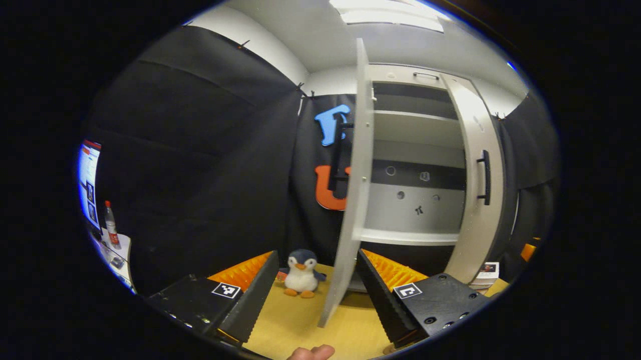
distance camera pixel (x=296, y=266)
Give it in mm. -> About 522 mm.
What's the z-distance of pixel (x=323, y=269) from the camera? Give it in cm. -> The camera is 81.6 cm from pixel (x=323, y=269).
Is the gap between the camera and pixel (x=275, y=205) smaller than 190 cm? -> Yep
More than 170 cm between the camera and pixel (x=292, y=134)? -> Nope
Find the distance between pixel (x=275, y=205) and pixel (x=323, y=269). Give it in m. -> I get 0.523 m.
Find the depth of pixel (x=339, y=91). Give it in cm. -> The depth is 141.6 cm.
